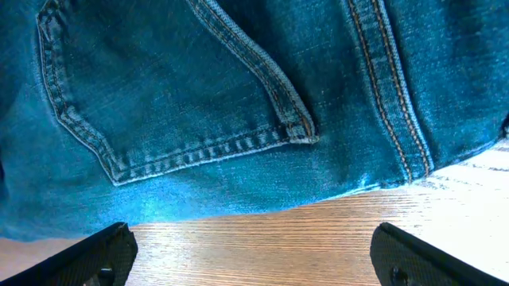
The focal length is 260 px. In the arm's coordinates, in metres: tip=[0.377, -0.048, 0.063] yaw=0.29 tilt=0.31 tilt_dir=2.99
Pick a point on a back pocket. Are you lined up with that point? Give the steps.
Back pocket: at (184, 103)
Spot straight below the gripper: (279, 177)
Offset right in the image ≈ -0.061 m
Offset up in the image ≈ 0.038 m
Image right, in the arm's axes = (cos(yaw), sin(yaw)) = (cos(0.29), sin(0.29)) = (0.958, 0.286)
Image up, in the arm's axes = (-sin(yaw), cos(yaw)) = (-0.286, 0.958)
Move = offset right × image right + offset up × image up = -0.061 × (0.958, 0.286) + 0.038 × (-0.286, 0.958) = (-0.069, 0.019) m
Goal = tip + move = (0.377, -0.048) + (-0.069, 0.019) = (0.308, -0.029) m
Length of the move = √((-0.069)² + 0.019²) = 0.072 m
Lined up (within 0.02 m)? 0.072 ≥ 0.02, so no
